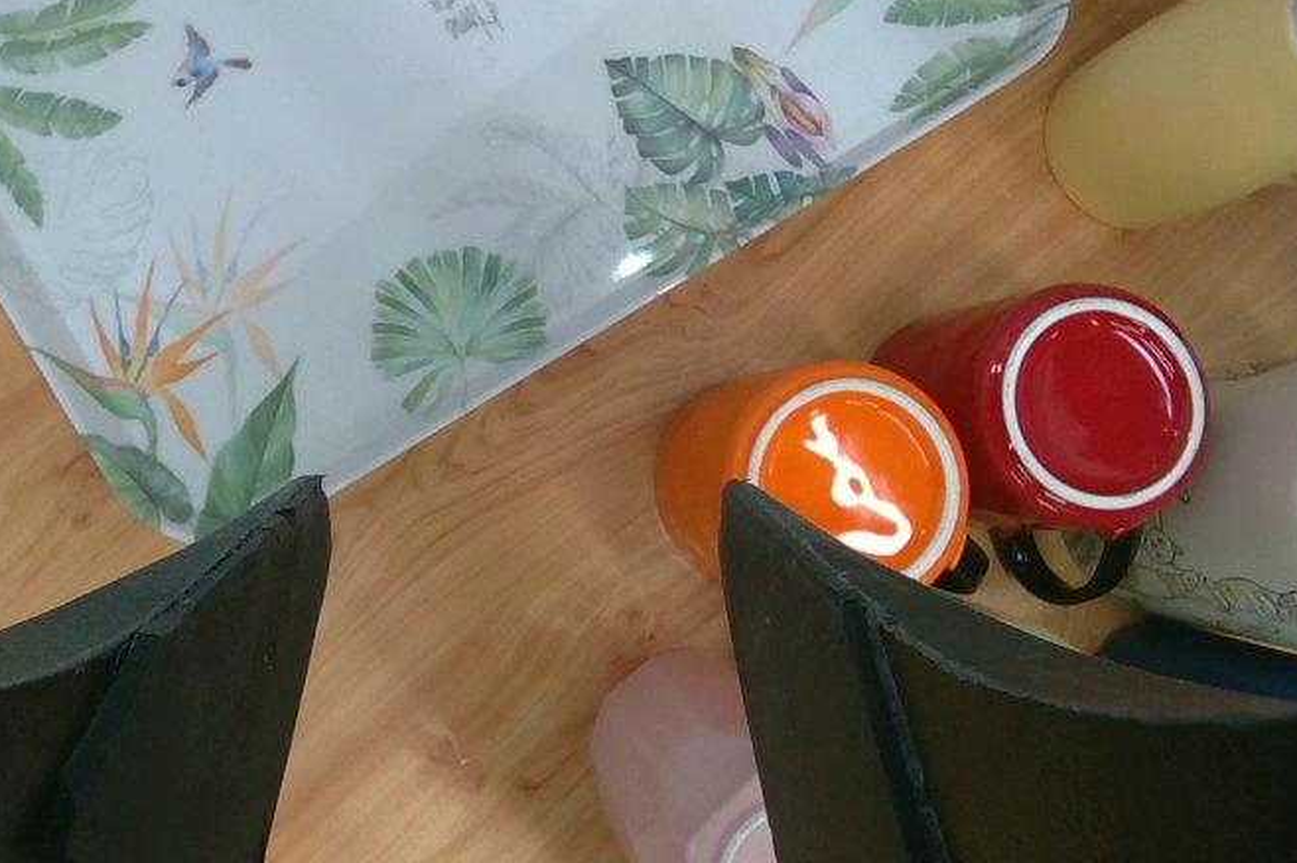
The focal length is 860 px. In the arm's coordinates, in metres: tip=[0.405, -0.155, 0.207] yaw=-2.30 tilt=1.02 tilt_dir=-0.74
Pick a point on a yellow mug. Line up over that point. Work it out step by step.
Yellow mug: pixel (1197, 95)
Spot straight below the gripper: (507, 504)
Gap right in the picture ≈ 0.241 m
Gap up in the picture ≈ 0.147 m
Picture right, in the arm's axes = (cos(yaw), sin(yaw)) = (cos(-2.30), sin(-2.30)) = (-0.666, -0.746)
Picture up, in the arm's axes = (-sin(yaw), cos(yaw)) = (0.746, -0.666)
Move = gap right × picture right + gap up × picture up = 0.241 × (-0.666, -0.746) + 0.147 × (0.746, -0.666) = (-0.051, -0.278) m
New position = tip + move = (0.405, -0.155) + (-0.051, -0.278) = (0.354, -0.433) m
Distance to move = √((-0.051)² + (-0.278)²) = 0.283 m
Lined up before moving (within 0.02 m)? 0.283 ≥ 0.02, so no
